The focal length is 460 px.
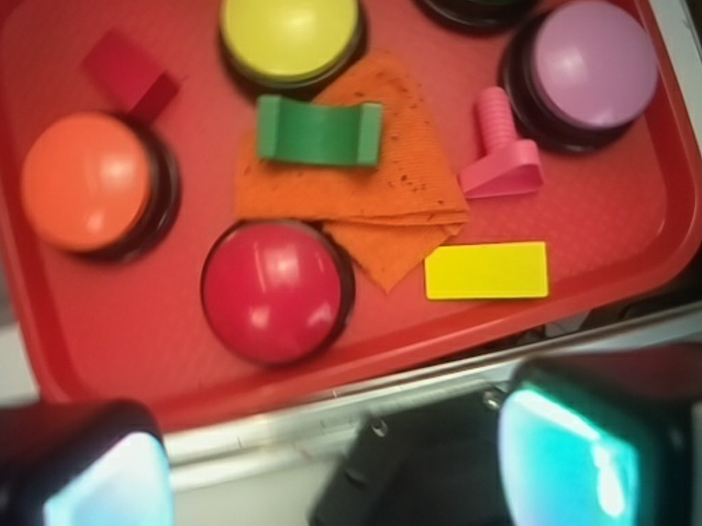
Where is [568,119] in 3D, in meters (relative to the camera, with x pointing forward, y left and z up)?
(0.242, -0.117, 0.077)

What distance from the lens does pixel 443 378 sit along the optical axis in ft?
0.822

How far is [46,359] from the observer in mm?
246

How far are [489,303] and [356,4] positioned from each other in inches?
7.15

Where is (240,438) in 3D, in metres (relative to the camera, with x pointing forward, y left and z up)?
(0.249, 0.061, -0.097)

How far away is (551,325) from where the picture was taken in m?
0.267

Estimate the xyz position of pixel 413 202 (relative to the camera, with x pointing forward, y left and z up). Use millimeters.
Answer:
(246, -33, 32)

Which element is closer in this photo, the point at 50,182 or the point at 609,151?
the point at 50,182

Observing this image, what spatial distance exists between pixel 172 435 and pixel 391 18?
27.6 cm

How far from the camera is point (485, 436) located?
0.760 feet

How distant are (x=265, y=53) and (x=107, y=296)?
165 millimetres

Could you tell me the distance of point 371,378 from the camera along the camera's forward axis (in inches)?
10.08

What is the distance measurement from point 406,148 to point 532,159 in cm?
6.4

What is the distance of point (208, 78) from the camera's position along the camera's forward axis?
272 mm

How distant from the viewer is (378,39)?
273mm

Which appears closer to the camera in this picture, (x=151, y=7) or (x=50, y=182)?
(x=50, y=182)

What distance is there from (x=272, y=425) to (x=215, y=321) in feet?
0.215

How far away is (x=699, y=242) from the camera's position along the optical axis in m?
0.262

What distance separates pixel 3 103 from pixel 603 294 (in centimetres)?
38.0

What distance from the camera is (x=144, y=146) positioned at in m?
0.243
